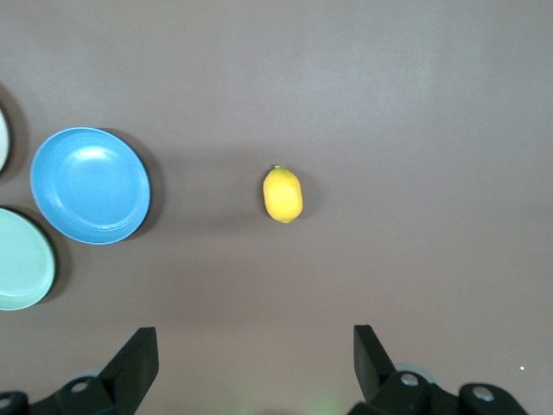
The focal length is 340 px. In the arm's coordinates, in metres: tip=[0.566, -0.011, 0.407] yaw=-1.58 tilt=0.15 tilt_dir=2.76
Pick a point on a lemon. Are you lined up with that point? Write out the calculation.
Lemon: pixel (282, 198)
Spot straight below the gripper: (281, 188)
Error right in the picture ~ 0.002 m
Error up in the picture ~ -0.015 m
Picture right, in the arm's axes = (cos(yaw), sin(yaw)) = (cos(-1.58), sin(-1.58)) = (-0.009, -1.000)
Picture up, in the arm's axes = (-sin(yaw), cos(yaw)) = (1.000, -0.009)
Move = error right * picture right + error up * picture up = 0.002 * (-0.009, -1.000) + (-0.015) * (1.000, -0.009) = (-0.015, -0.002) m
Target = tip + move = (0.566, -0.011) + (-0.015, -0.002) = (0.551, -0.013) m
Distance to move = sqrt((-0.015)**2 + (-0.002)**2) = 0.015 m
Lined up (within 0.02 m)? 0.015 < 0.02, so yes
